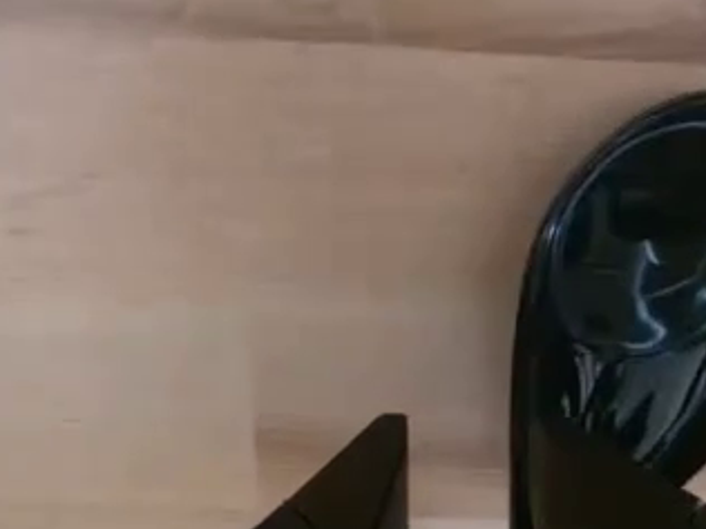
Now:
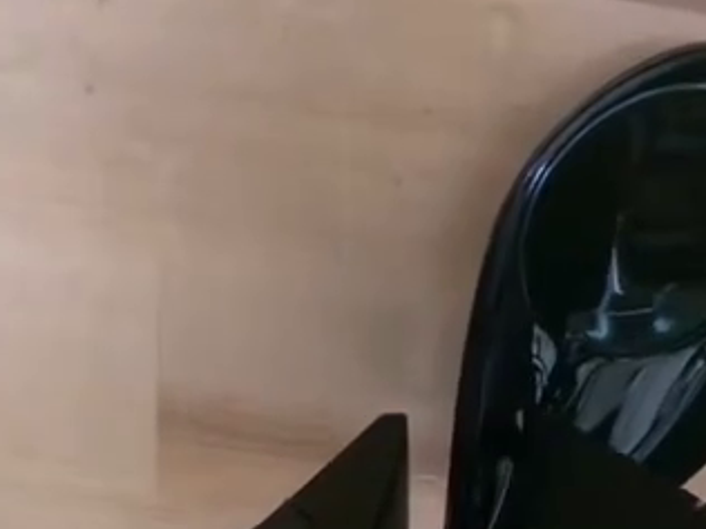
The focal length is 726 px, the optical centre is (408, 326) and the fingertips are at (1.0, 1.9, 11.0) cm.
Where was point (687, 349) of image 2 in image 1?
[700, 345]
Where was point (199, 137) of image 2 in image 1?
[272, 211]
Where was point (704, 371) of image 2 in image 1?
out of view
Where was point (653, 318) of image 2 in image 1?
[670, 321]
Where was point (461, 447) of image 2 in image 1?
[516, 441]
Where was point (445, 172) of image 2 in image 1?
[480, 219]
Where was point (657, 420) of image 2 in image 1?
[686, 402]
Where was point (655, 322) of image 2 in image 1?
[672, 325]
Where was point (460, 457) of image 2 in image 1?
[516, 450]
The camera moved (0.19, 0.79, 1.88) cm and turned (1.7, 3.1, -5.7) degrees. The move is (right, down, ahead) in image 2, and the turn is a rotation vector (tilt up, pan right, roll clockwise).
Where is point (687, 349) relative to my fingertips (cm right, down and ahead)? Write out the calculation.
Match in image 1: (700, 345)
Lens distortion: small
Without the rotation = (700, 345) rotated by (-1.7, -3.1, 5.7) degrees = (652, 392)
Disparity in y = 392 - 349 = 43 px
Pixels from centre = 392 - 326 = 66 px
Depth = (focal length · move down - pixels from centre · move ahead) / disparity = (726 · 0.79 - 66 · 1.88) / 43 = (573.54 - 124.08) / 43 = 449.46 / 43 = 10.5 cm
Right of the camera = (x - centre x) · depth / focal length = (687 - 408) · 10.5 / 726 = 4.0 cm
Down from the camera = (y - centre y) · depth / focal length = (349 - 326) · 10.5 / 726 = 0.3 cm
From the fingertips = (right, down, depth) - fingertips = (4.0, 0.3, 10.5) - (1.0, 1.9, 11.0) = (3.0, -1.6, -0.5) cm
If I closed now, would that point be between the fingertips? maybe
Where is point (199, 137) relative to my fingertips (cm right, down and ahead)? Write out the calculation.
Match in image 1: (272, 211)
Lens distortion: small
Without the rotation = (272, 211) rotated by (-1.7, -3.1, 5.7) degrees = (243, 217)
Disparity in y = 217 - 137 = 80 px
Pixels from centre = 217 - 326 = -109 px
Depth = (focal length · move down - pixels from centre · move ahead) / disparity = (726 · 0.79 - (-109) · 1.88) / 80 = (573.54 - (-204.92)) / 80 = 778.46 / 80 = 9.7 cm
Right of the camera = (x - centre x) · depth / focal length = (199 - 408) · 9.7 / 726 = -2.8 cm
Down from the camera = (y - centre y) · depth / focal length = (137 - 326) · 9.7 / 726 = -2.5 cm
From the fingertips = (right, down, depth) - fingertips = (-2.8, -2.5, 9.7) - (1.0, 1.9, 11.0) = (-3.8, -4.4, -1.3) cm
If I closed now, would that point be between the fingertips? no
